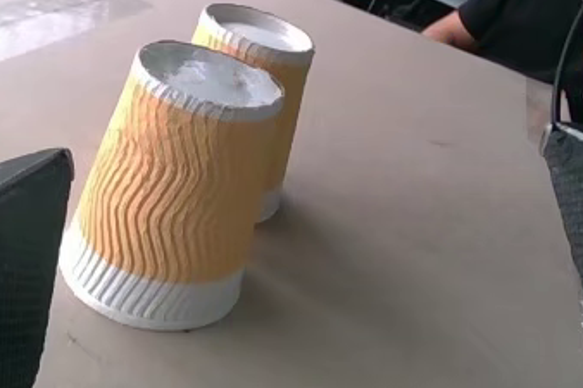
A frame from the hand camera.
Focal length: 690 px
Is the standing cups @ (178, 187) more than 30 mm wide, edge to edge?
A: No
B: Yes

B: Yes

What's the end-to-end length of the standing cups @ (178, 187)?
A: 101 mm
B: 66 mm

A: 101 mm

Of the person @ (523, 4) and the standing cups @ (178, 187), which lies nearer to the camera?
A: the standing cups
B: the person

A: the standing cups

